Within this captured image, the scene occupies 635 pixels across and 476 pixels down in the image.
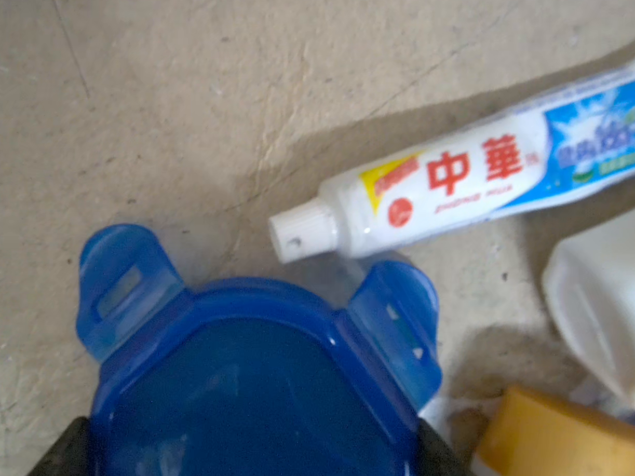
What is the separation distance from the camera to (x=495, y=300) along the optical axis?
10.4 cm

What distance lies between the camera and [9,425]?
3.27 inches

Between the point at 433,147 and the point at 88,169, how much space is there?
0.086m

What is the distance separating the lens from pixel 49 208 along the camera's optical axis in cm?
8.2

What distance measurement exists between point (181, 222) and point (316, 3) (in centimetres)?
6.4

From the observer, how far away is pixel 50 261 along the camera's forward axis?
8.3cm

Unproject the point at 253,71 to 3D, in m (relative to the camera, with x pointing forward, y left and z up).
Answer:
(0.090, 0.017, 0.041)

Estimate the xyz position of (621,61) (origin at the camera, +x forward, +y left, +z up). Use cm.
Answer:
(10.8, -7.6, 4.2)

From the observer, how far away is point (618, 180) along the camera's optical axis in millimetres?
101

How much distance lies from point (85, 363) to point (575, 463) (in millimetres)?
119

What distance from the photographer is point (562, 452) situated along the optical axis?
87mm

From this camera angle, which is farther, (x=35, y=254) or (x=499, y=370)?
(x=499, y=370)

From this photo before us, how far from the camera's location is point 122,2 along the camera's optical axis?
0.274 ft

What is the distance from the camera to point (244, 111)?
90 mm

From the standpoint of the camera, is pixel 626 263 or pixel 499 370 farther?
pixel 499 370

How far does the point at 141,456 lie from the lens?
66mm

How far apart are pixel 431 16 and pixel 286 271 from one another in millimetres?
72

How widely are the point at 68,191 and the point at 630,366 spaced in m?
0.136

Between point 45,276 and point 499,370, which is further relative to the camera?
point 499,370

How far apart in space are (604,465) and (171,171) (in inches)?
4.60

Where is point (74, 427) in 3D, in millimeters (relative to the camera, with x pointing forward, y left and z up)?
(65, 51, -38)
